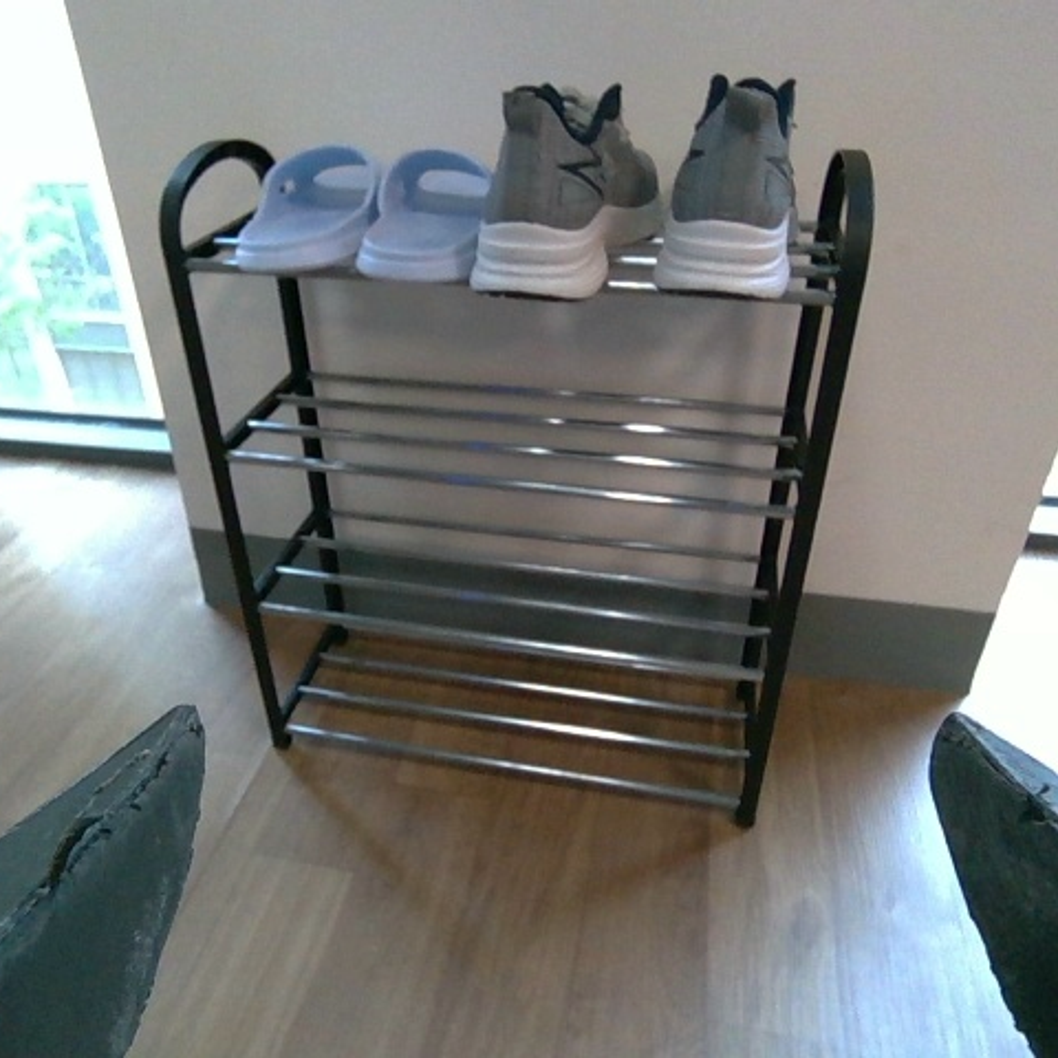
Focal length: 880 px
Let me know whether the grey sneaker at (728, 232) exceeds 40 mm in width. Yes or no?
yes
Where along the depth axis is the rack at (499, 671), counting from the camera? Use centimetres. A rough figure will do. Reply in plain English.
Relative to the camera, the rack at (499, 671) sits at a depth of 105 cm.
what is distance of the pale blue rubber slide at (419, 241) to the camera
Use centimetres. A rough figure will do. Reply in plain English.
The range from the camera to the pale blue rubber slide at (419, 241) is 62 cm.
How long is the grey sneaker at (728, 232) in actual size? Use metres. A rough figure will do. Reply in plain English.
The physical length of the grey sneaker at (728, 232) comes to roughly 0.12 m.
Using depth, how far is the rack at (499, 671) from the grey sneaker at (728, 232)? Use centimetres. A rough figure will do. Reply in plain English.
The rack at (499, 671) and the grey sneaker at (728, 232) are 64 cm apart.
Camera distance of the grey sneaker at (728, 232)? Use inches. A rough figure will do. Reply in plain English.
In this image, the depth of the grey sneaker at (728, 232) is roughly 21 in.
